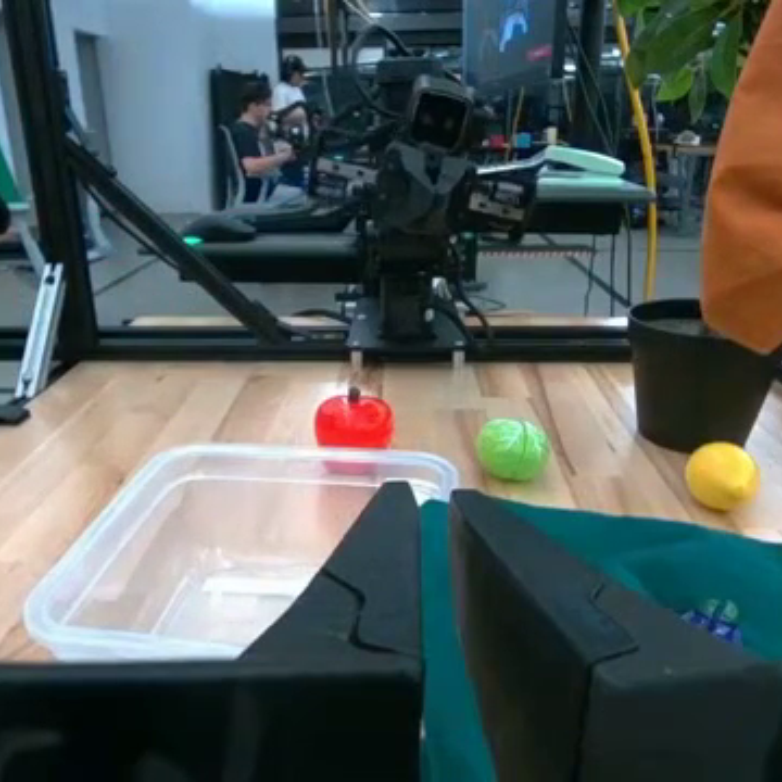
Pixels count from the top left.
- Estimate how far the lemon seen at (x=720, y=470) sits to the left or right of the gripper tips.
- right: 8.8 inches
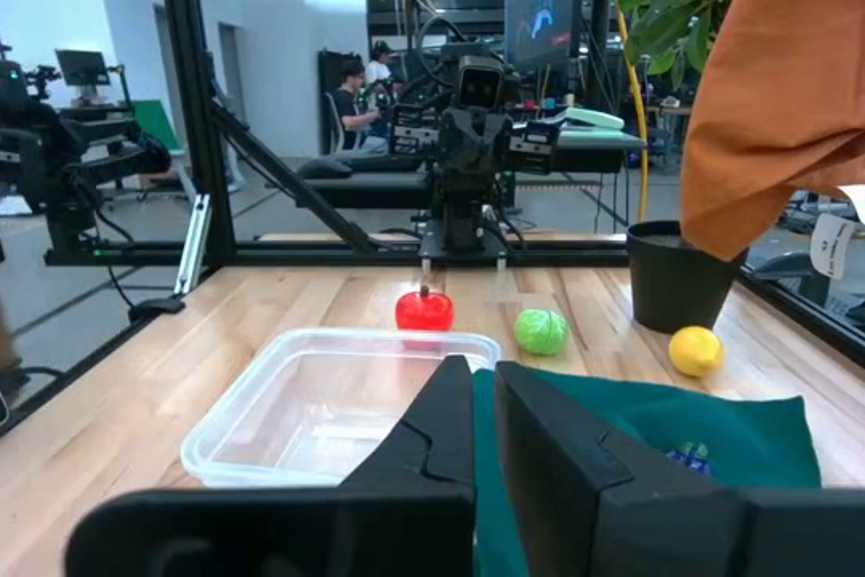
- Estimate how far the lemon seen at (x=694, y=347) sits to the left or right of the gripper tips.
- right: 8.8 inches
